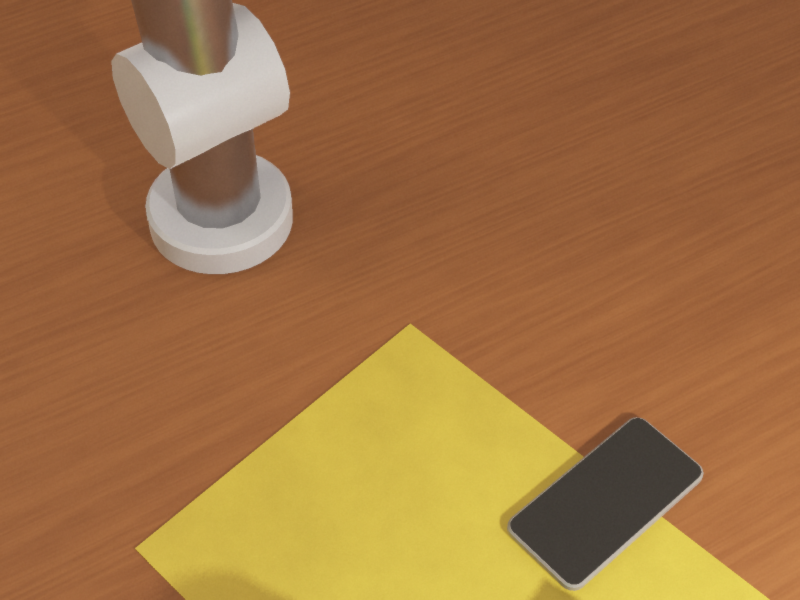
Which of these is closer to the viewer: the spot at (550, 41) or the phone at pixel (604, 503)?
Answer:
Looks like the phone at pixel (604, 503).
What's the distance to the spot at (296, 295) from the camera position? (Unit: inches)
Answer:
I'd say 44.9in.
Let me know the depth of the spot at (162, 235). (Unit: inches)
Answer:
Maybe 44.9in.
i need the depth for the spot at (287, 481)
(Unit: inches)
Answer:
I'd estimate 40.0in.
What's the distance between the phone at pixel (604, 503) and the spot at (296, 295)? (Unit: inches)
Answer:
Around 13.3in, point to point.
